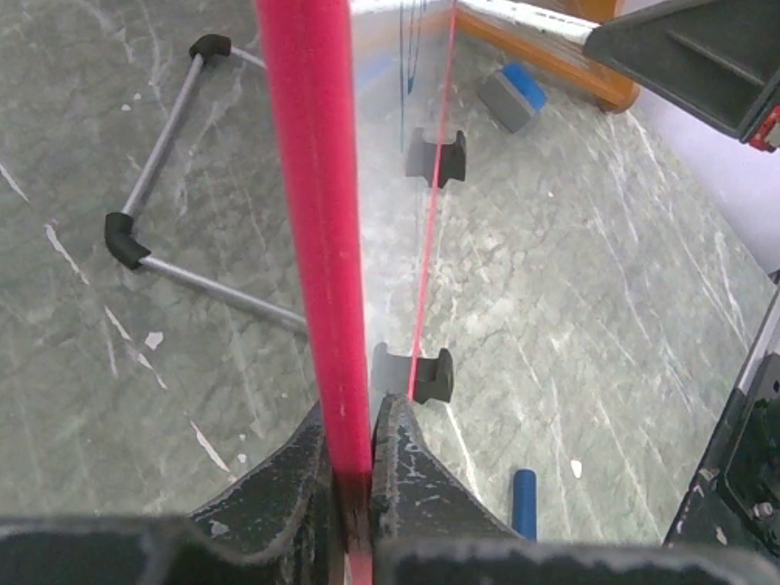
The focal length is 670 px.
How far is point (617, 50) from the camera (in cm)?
29.2
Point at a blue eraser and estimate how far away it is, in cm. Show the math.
Location: (517, 72)
Endpoints: (508, 64), (544, 105)
Size in the image = sqrt((544 - 508)**2 + (105 - 64)**2) = 55 px
True size ~ 4.1 cm
Depth = focal length * true size / size in the image = 670 * 4.1 / 55 = 49.9 cm
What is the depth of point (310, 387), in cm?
30.6
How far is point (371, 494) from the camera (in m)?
0.10
